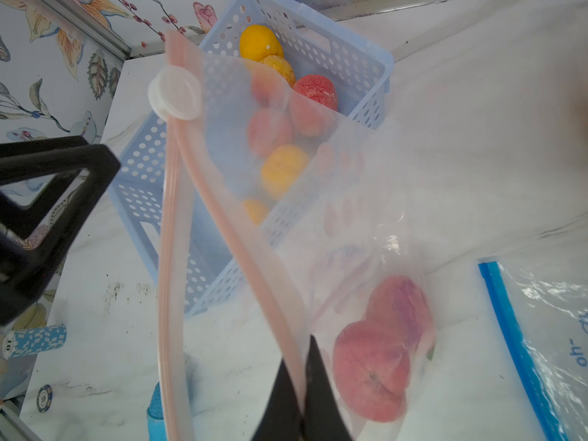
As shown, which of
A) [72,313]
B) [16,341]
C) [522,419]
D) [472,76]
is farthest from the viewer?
[72,313]

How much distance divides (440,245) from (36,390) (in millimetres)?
717

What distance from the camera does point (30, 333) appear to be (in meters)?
0.434

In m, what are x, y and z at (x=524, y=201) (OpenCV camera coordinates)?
(0.227, -0.017, 0.236)

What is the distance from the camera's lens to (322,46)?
12.01 inches

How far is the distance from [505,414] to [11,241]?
0.364 m

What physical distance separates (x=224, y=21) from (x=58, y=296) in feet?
1.862

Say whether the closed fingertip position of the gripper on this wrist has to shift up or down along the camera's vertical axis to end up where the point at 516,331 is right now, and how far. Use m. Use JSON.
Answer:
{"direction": "down", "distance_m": 0.047}

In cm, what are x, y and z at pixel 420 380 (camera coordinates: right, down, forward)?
(12.7, 14.8, 24.8)

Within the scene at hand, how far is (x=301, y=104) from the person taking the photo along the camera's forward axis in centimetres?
29.1

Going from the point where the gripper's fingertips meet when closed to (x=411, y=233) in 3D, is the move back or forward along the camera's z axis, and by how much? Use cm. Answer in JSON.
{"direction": "forward", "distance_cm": 17.3}

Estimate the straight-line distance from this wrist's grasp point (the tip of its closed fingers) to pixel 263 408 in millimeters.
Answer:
269

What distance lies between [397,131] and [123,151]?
0.373 metres

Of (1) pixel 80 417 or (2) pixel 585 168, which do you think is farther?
(1) pixel 80 417

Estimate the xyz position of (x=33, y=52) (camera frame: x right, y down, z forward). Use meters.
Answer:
(-0.499, -0.301, 0.471)

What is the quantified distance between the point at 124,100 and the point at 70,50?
0.142 metres

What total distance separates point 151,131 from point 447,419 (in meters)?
0.472

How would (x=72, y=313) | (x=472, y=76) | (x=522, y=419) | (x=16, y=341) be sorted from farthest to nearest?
(x=72, y=313) > (x=16, y=341) > (x=472, y=76) > (x=522, y=419)

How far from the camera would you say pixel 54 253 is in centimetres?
12.1

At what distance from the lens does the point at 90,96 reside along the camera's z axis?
0.564 meters

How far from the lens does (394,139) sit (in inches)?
11.60

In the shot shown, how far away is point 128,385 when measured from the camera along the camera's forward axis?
395 millimetres

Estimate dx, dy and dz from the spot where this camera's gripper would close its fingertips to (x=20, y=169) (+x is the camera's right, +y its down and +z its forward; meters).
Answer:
(-0.120, -0.067, 0.010)

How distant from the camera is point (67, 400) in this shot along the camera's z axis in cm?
44.1

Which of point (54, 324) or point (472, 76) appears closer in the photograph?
point (472, 76)

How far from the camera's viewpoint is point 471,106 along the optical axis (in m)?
0.267

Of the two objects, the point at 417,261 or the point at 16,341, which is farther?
the point at 16,341
